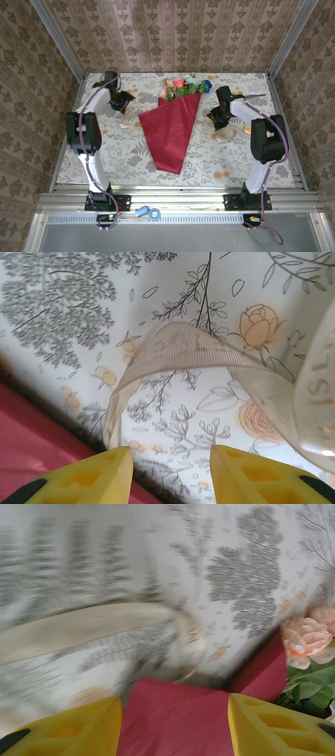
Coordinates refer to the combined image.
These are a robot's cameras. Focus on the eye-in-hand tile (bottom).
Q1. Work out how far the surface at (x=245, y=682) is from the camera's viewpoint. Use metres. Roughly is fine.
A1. 0.22 m.

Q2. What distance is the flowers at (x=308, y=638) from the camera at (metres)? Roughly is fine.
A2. The depth is 0.22 m.

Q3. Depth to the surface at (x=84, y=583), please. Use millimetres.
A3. Around 130 mm.

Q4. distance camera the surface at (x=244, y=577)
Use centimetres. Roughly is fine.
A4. I'd say 19 cm.

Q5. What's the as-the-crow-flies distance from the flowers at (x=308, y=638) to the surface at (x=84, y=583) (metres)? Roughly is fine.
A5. About 0.23 m, straight-line.

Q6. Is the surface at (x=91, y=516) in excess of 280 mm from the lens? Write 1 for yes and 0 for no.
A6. 0

